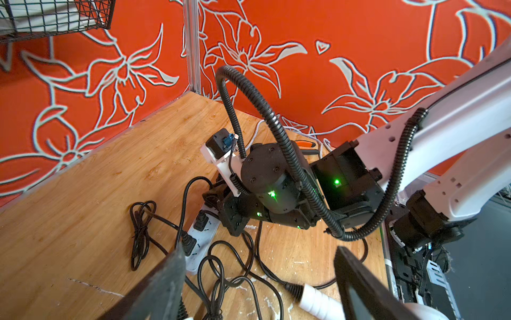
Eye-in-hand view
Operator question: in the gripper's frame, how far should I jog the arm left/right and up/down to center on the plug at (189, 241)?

left: 4.5 inches; down: 6.5 inches

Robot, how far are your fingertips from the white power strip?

10.6 inches

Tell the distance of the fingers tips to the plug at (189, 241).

9.7 inches

